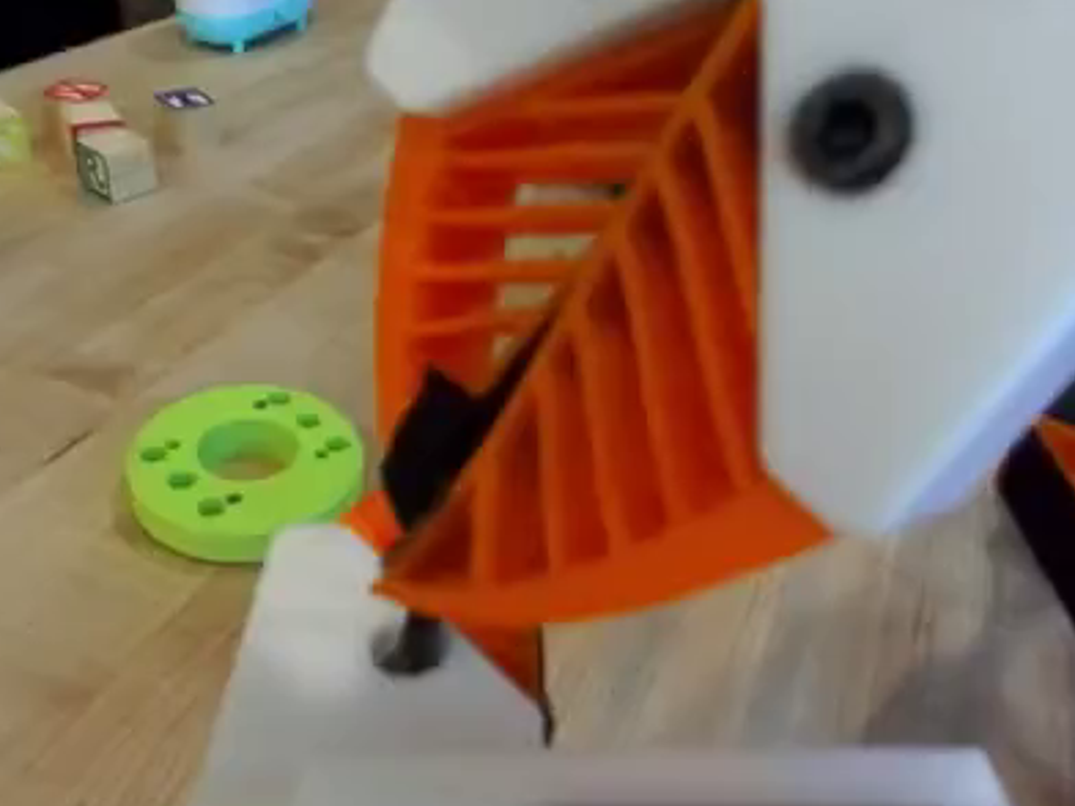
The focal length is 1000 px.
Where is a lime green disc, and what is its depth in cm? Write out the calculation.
Position in the image: (248, 456)
Opposite edges: (141, 519), (345, 418)
Size in the image = √((345 − 141)² + (519 − 418)²) = 228 px
Actual size ≈ 8.8 cm
Distance from the camera = focal length × actual size ÷ size in the image = 1000 × 8.8 ÷ 228 = 38.6 cm
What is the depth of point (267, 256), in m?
0.546
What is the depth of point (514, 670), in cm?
15.2
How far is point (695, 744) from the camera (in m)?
0.333
